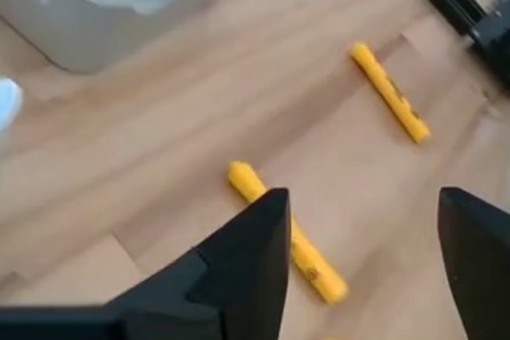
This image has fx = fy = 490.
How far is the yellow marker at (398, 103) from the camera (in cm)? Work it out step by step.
Real span ≈ 12.2 cm
Endpoints: (354, 44), (425, 139)
Apparent span = √((425 - 354)² + (139 - 44)²) = 119 px
Depth = focal length × real span / apparent span = 490 × 12.2 / 119 = 50.2 cm
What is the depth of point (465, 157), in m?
0.54
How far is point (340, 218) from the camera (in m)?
0.40
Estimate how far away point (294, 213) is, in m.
0.38
